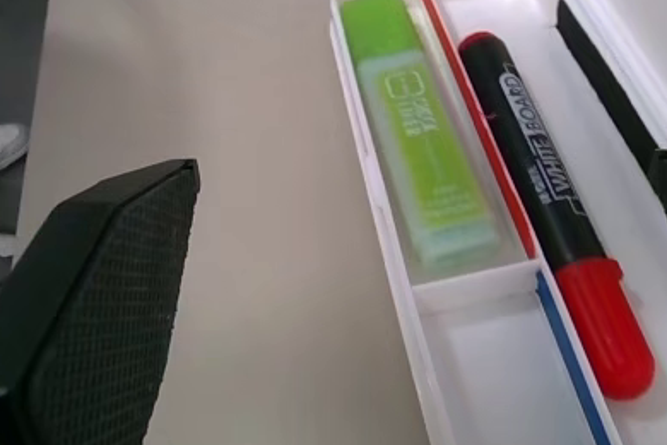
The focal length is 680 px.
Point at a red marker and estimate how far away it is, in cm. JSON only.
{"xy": [554, 211], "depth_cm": 18.6}
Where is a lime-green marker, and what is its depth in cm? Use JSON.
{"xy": [418, 136], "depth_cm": 20.9}
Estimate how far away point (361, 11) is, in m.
0.248
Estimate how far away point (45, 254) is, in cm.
6.7
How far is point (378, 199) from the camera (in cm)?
20.1
